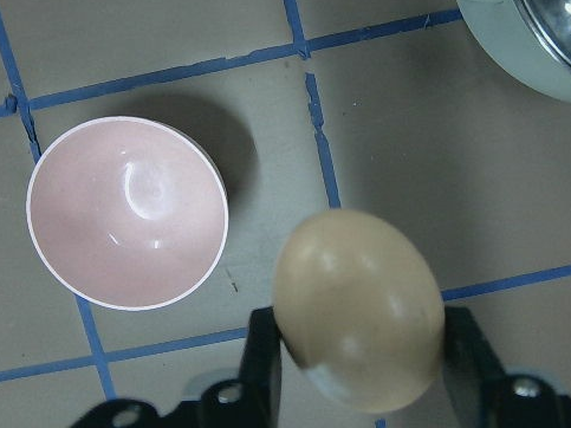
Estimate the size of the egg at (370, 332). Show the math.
Real span ≈ 5.7 cm
Opposite edges: (312, 216), (406, 405)
Apparent span = √((406 − 312)² + (405 − 216)²) = 211 px
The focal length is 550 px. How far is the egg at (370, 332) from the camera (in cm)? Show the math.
Distance from the camera = focal length × real span ÷ apparent span = 550 × 5.7 ÷ 211 = 14.9 cm
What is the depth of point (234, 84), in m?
0.452
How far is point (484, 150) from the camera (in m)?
0.460
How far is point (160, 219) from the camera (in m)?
0.458
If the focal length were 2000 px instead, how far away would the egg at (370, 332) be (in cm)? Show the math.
Distance from the camera = focal length × real span ÷ apparent span = 2000 × 5.7 ÷ 211 = 54.0 cm
